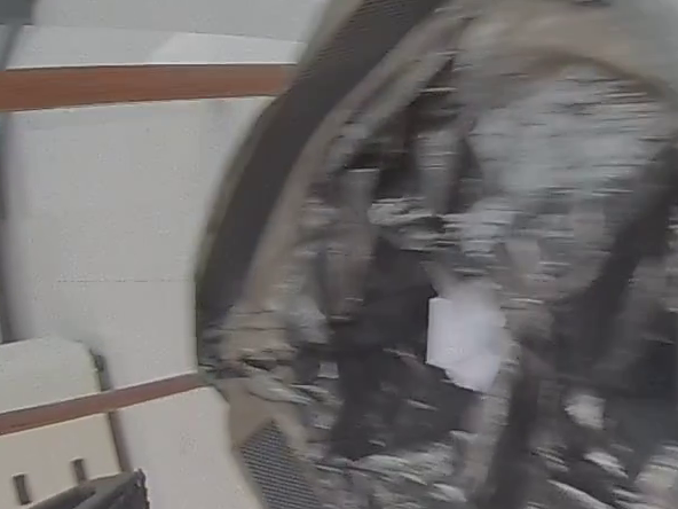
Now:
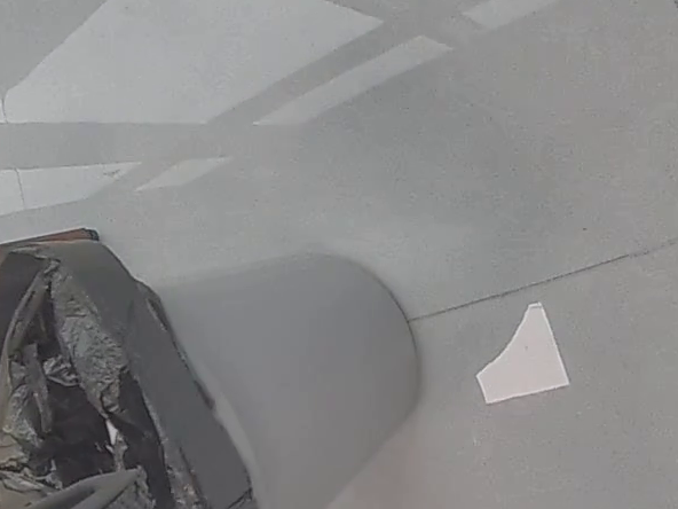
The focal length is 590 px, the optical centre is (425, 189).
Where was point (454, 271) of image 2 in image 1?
out of view
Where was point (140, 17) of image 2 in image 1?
out of view
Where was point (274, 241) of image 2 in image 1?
hidden
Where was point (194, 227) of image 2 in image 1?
hidden
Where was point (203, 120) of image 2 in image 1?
out of view
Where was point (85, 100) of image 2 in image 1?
out of view
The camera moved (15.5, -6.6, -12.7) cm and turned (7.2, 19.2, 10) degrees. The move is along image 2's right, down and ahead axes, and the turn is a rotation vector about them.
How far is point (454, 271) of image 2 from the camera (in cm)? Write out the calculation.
In image 1: out of view, so can't triangulate
Depth: about 46.7 cm
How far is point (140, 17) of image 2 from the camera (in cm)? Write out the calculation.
In image 1: out of view, so can't triangulate
Depth: about 59.3 cm
